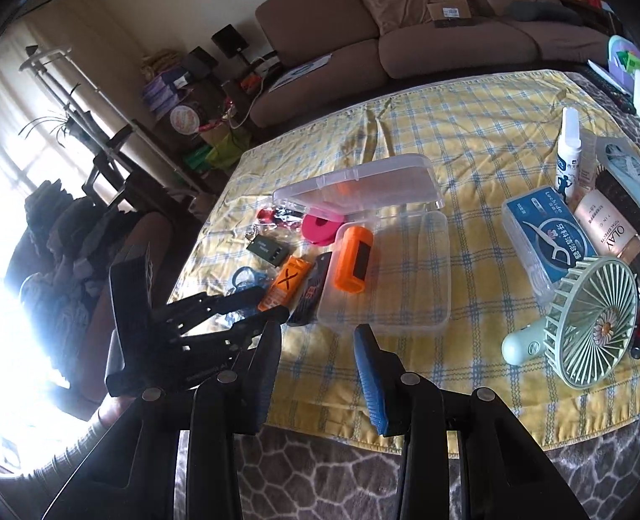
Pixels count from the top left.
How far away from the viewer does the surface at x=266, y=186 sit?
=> 41.8cm
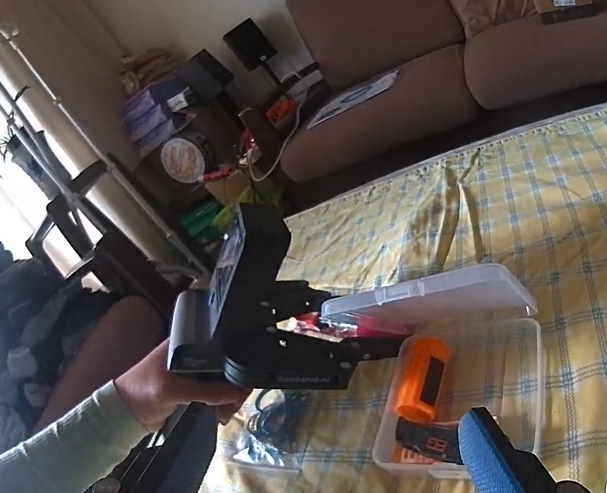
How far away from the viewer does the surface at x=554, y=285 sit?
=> 26.1cm
